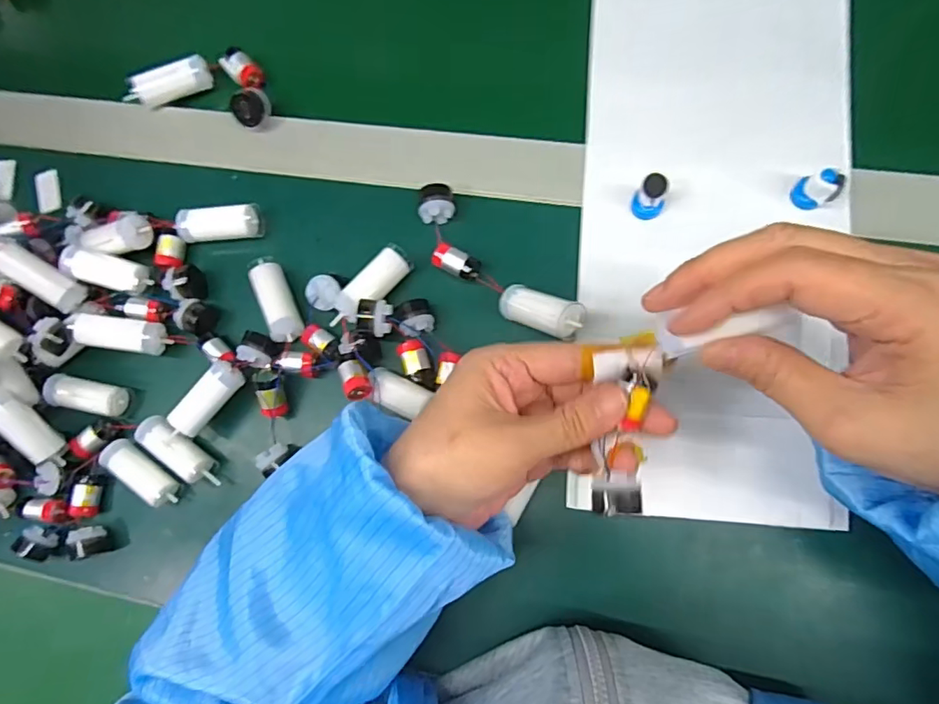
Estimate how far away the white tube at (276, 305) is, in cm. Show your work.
Edges: (259, 259), (292, 342)
True size ≈ 5.7 cm
Size in the image = √((292 − 259)² + (342 − 259)²) = 89 px
Focal length ≈ 540 px
Depth = focal length × true size ÷ size in the image = 540 × 5.7 ÷ 89 = 34.6 cm
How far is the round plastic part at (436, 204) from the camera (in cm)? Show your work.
Edges: (436, 183), (436, 226)
True size ≈ 2.7 cm
Size in the image = 226 − 183 = 43 px
Depth = focal length × true size ÷ size in the image = 540 × 2.7 ÷ 43 = 33.9 cm
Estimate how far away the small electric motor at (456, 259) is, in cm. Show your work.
Edges: (433, 250), (479, 275)
True size ≈ 3.2 cm
Size in the image = √((479 − 433)² + (275 − 250)²) = 52 px
Depth = focal length × true size ÷ size in the image = 540 × 3.2 ÷ 52 = 33.2 cm
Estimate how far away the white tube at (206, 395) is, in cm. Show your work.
Edges: (235, 366), (176, 430)
True size ≈ 5.4 cm
Size in the image = √((235 − 176)² + (430 − 366)²) = 87 px
Depth = focal length × true size ÷ size in the image = 540 × 5.4 ÷ 87 = 33.5 cm
